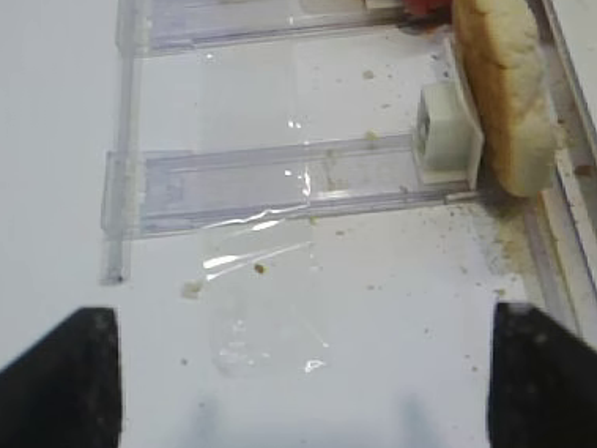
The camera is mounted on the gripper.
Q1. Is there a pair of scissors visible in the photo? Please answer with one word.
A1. No

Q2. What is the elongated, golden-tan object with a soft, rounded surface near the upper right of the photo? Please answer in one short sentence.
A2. It appears to be a piece of bread, such as a bun or roll.

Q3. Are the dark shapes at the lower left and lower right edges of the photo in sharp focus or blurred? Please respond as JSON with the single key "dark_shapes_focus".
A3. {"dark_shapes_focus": "blurred"}

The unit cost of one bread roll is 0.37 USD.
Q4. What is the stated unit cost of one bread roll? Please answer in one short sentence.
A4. The stated unit cost of one bread roll is 0.37 USD.

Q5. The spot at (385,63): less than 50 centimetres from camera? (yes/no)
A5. Yes.

